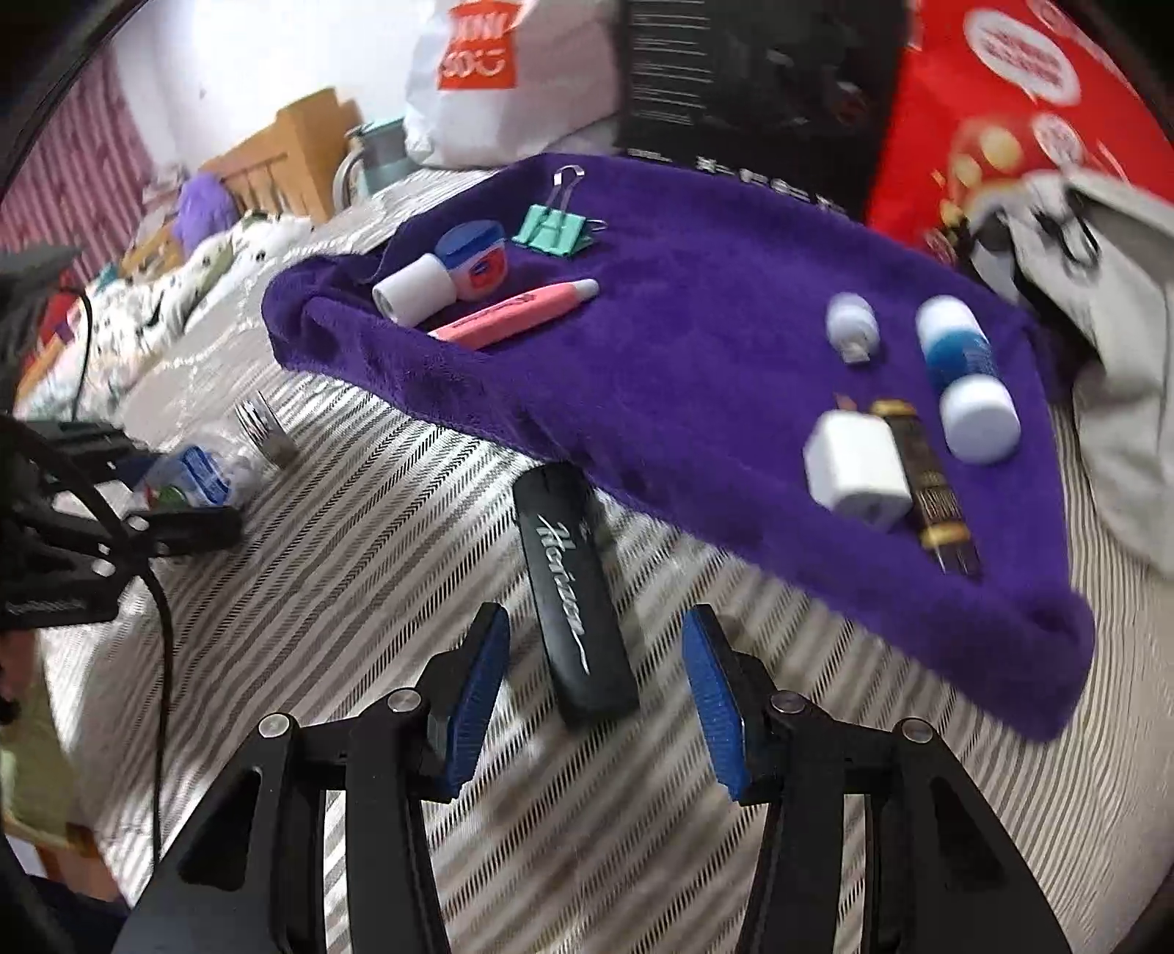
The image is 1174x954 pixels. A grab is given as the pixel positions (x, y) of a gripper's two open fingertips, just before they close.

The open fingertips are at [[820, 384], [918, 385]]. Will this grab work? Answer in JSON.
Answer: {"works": false, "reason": "misses"}

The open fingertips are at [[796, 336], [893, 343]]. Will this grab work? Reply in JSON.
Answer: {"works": true}

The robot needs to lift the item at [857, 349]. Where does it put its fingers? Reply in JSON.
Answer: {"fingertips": [[806, 335], [883, 343]]}

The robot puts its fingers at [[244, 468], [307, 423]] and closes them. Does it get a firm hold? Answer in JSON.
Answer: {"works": true}

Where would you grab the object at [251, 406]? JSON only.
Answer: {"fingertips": [[244, 465], [303, 409]]}

